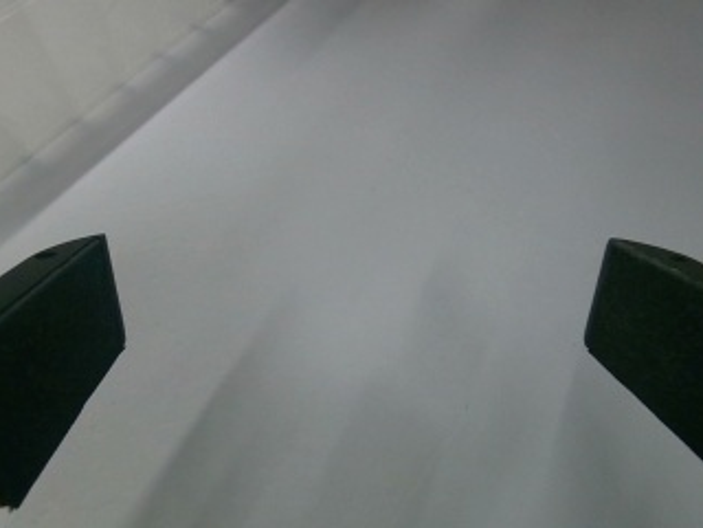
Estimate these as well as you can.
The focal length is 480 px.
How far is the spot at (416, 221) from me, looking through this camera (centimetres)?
The camera is 16.4cm from the spot at (416, 221).
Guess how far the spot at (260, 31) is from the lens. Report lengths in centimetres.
That's 21.9cm.
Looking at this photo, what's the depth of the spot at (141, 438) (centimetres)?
It's 12.0cm away.
